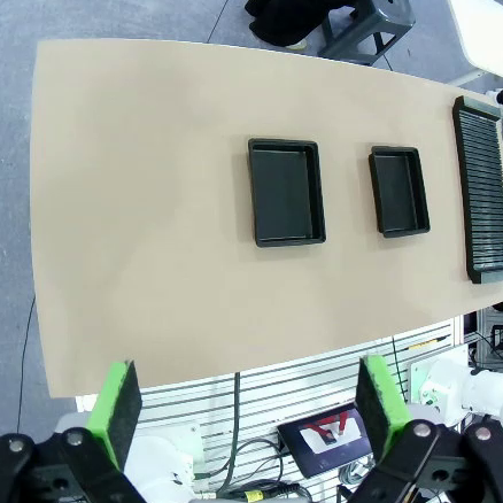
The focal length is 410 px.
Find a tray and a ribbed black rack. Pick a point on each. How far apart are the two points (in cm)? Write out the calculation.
Tray: at (285, 165), depth ≈ 75.5 cm
Ribbed black rack: at (476, 118), depth ≈ 96.4 cm
Difference across the image ≈ 57.4 cm
Depth difference = 96.4 - 75.5 = 20.9 cm
Straight-line distance = √(difference across the image² + depth difference²) = √(57.4² + 20.9²) = 61.1 cm
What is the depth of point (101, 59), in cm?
63.2
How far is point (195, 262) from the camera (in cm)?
67.8
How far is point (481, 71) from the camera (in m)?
1.271
